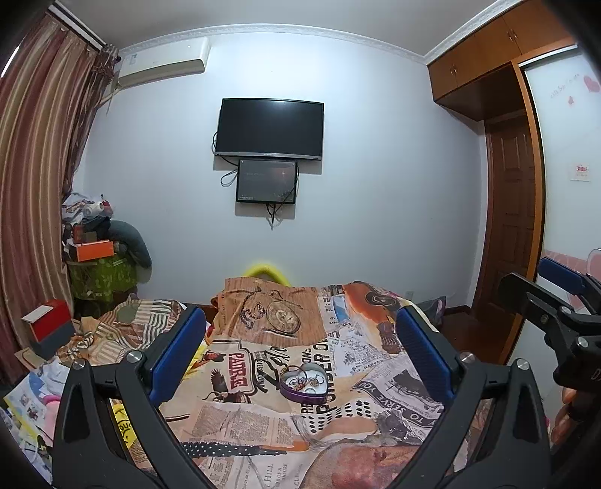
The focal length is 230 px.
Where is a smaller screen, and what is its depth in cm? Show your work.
Position in the image: (267, 182)
Opposite edges: (237, 180), (296, 183)
Size in the image = √((296 − 237)² + (183 − 180)²) = 59 px
Real size ≈ 39.2 cm
Depth = focal length × real size ÷ size in the image = 230 × 39.2 ÷ 59 = 152.8 cm
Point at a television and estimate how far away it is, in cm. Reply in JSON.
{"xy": [271, 130], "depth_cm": 143.4}
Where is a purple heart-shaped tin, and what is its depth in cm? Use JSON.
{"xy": [304, 386], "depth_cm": 40.0}
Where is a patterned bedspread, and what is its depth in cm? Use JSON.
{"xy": [263, 421], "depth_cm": 30.6}
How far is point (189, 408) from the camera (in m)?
0.331
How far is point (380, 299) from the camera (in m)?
0.917
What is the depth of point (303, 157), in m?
1.489
